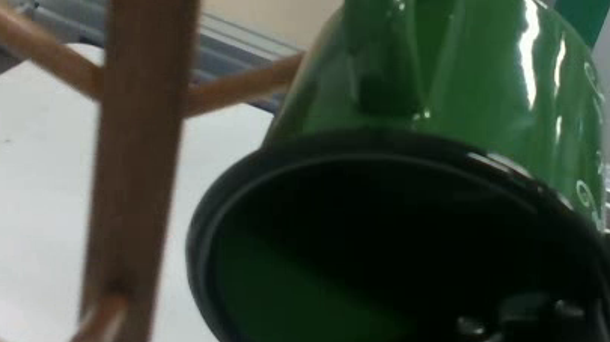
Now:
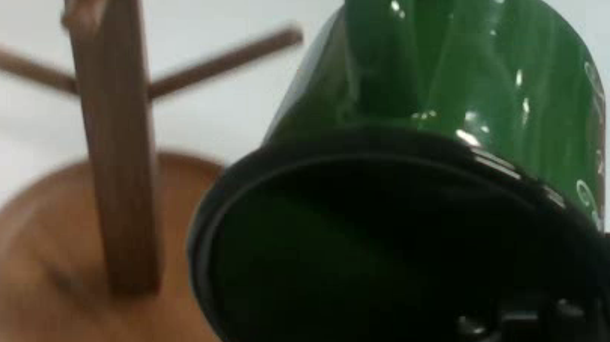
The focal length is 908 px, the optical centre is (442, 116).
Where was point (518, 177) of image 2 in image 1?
moved
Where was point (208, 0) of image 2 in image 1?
hidden
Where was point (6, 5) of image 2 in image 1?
[27, 276]
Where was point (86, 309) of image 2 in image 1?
out of view
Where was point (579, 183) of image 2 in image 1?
on the gripper
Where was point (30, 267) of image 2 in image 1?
out of view
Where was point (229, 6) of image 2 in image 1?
hidden
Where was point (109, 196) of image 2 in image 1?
out of view
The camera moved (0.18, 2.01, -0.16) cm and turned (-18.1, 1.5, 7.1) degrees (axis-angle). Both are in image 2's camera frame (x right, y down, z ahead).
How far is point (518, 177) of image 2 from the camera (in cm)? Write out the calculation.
In image 1: it moved, so can't triangulate
Depth ≈ 14.4 cm
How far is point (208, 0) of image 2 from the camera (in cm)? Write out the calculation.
In image 1: hidden, so can't triangulate
Depth ≈ 61.9 cm
